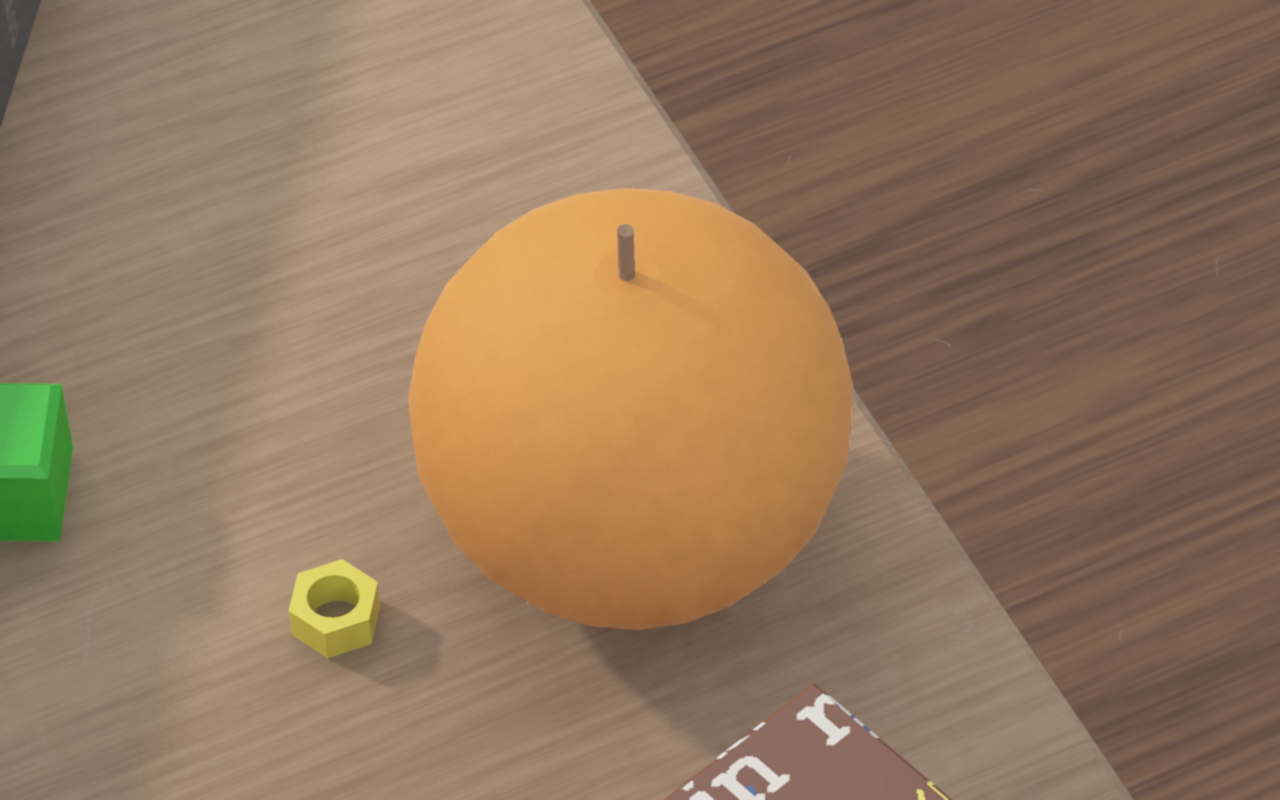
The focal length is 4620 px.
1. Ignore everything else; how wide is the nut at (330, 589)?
0.5 in
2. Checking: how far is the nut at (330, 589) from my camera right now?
28.9 in
